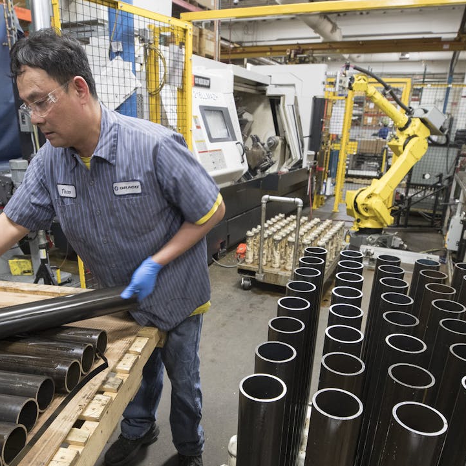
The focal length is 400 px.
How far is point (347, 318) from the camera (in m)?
1.306
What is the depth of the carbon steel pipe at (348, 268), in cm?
172.3
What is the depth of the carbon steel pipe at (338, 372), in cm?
97.3
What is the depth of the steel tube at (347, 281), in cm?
159.7
